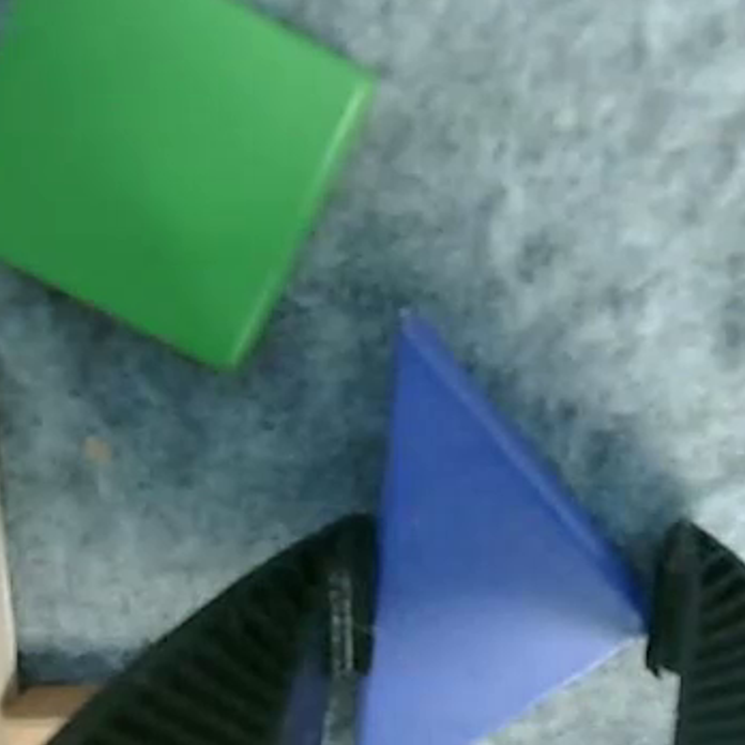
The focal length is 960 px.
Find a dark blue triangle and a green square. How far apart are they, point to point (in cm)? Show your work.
Dark blue triangle: pixel (480, 574), depth ~ 10.9 cm
Green square: pixel (157, 131), depth ~ 9.8 cm
Difference in the image plane ~ 5.8 cm
Depth difference = 10.9 - 9.8 = 1.1 cm
Total distance = sqrt(difference in the image plane**2 + depth difference**2) = sqrt(5.8**2 + 1.1**2) = 5.9 cm
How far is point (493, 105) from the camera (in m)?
0.105
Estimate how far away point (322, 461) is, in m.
0.118
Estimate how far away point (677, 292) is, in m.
0.110
